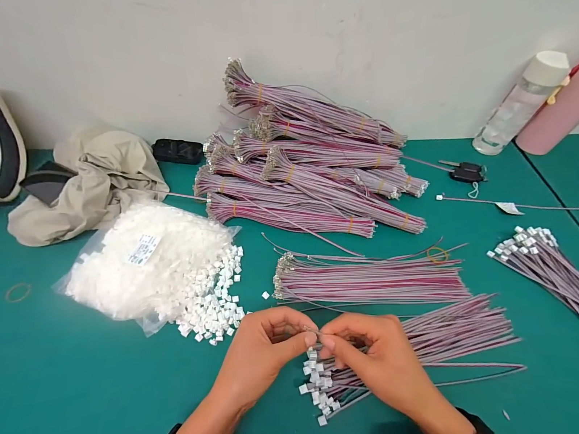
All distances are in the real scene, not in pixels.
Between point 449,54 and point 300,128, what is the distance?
0.312m

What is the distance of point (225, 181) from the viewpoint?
1.518ft

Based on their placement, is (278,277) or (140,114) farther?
(140,114)

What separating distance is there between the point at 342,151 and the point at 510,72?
0.341 meters

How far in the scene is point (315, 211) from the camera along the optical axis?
445 millimetres

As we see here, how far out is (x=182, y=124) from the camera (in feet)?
1.769

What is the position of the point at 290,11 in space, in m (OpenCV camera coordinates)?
(0.001, -0.321, 0.397)

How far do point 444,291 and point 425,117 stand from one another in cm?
37.1

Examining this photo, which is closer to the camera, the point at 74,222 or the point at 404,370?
the point at 404,370

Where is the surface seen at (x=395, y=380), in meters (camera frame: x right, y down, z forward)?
(0.102, 0.158, 0.245)

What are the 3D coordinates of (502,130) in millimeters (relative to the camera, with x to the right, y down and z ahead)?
(445, -182, 531)

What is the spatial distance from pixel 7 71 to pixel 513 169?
3.241 ft

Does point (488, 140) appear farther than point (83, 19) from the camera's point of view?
Yes

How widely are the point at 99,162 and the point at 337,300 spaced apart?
467 mm

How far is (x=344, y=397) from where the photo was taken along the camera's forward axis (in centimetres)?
32.0

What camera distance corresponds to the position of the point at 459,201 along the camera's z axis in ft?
1.594

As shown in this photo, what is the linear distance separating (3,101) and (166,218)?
40.3cm

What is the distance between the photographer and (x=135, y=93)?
0.482 m

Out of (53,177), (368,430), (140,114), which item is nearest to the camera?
(368,430)

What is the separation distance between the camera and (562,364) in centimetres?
38.0

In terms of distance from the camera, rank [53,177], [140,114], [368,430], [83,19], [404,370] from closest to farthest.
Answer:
[404,370], [368,430], [83,19], [140,114], [53,177]

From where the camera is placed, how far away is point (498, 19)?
1.385 feet

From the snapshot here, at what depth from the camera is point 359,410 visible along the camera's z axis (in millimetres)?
314
